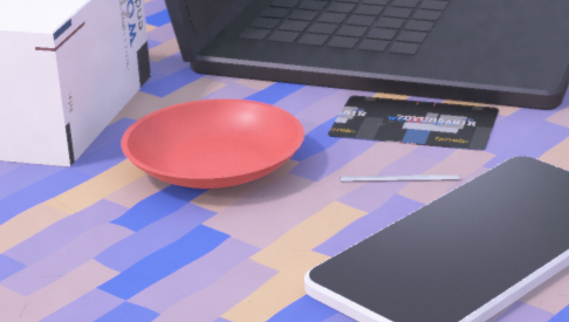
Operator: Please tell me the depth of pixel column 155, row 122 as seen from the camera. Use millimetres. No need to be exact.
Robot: ~707 mm
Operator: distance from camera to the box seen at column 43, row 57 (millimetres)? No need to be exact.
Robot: ~669 mm
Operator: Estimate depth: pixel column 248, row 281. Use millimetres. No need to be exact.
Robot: ~588 mm
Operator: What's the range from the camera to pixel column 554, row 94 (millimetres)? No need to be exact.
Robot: ~729 mm
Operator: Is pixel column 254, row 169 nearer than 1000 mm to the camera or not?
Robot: Yes
